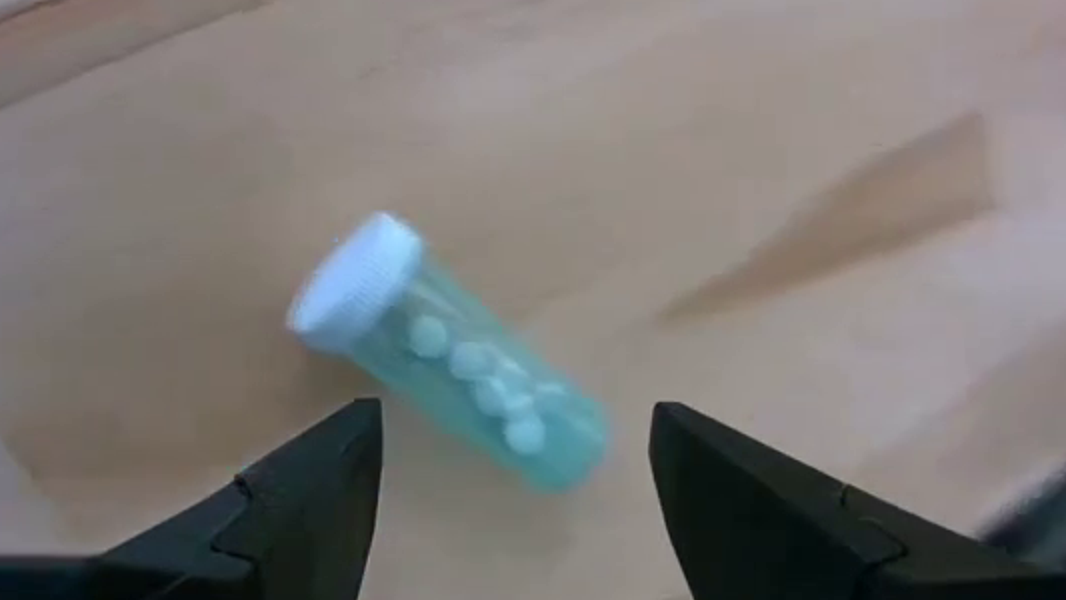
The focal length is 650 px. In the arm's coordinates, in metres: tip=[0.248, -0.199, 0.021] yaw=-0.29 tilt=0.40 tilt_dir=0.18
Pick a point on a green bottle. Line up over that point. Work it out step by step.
Green bottle: pixel (457, 385)
Going straight down, the gripper lands at: (477, 393)
Gap right in the picture ≈ -0.004 m
Gap up in the picture ≈ 0.002 m
Picture right, in the arm's axes = (cos(yaw), sin(yaw)) = (cos(-0.29), sin(-0.29)) = (0.958, -0.286)
Picture up, in the arm's axes = (-sin(yaw), cos(yaw)) = (0.286, 0.958)
Move = gap right * picture right + gap up * picture up = -0.004 * (0.958, -0.286) + 0.002 * (0.286, 0.958) = (-0.003, 0.003) m
Target = tip + move = (0.248, -0.199) + (-0.003, 0.003) = (0.245, -0.196) m
Length of the move = sqrt((-0.003)^2 + 0.003^2) = 0.004 m
Lined up before moving (within 0.02 m)? 0.004 < 0.02, so yes
